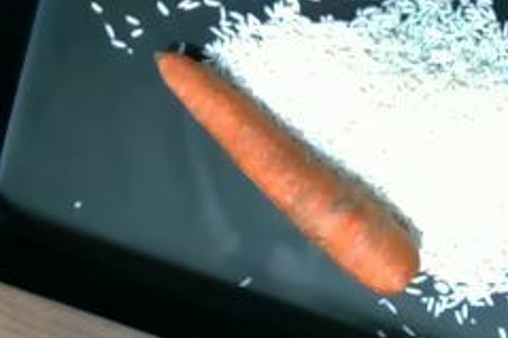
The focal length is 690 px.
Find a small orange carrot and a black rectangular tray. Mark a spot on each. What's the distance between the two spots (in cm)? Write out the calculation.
Small orange carrot: at (336, 215), depth ~ 26.8 cm
Black rectangular tray: at (39, 88), depth ~ 29.6 cm
Gap in the image plane ~ 13.9 cm
Depth gap = 29.6 - 26.8 = 2.8 cm
Total distance = sqrt(gap in the image plane**2 + depth gap**2) = sqrt(13.9**2 + 2.8**2) = 14.2 cm
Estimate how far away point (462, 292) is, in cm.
29.1
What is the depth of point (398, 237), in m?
0.276
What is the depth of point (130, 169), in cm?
29.8
